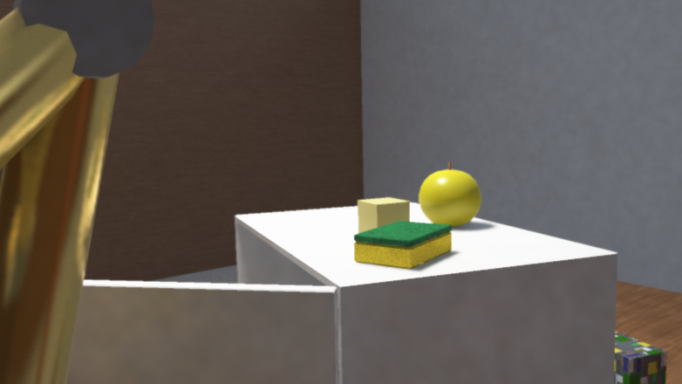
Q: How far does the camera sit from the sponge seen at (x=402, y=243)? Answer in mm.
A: 520mm
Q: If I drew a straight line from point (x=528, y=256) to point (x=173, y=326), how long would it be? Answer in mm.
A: 317mm
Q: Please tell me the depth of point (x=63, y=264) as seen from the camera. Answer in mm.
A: 362mm
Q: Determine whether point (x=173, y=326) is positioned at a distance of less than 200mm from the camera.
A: no
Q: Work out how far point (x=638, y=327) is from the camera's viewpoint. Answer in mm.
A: 1205mm
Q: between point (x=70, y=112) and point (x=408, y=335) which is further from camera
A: point (x=408, y=335)
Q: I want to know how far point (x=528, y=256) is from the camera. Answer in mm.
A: 564mm
